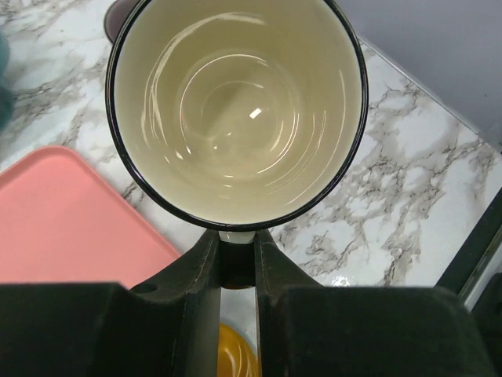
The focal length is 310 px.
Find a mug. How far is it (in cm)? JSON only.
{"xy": [238, 97], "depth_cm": 13.9}
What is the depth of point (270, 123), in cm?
14.0
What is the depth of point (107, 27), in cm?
29.7
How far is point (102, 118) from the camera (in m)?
0.356
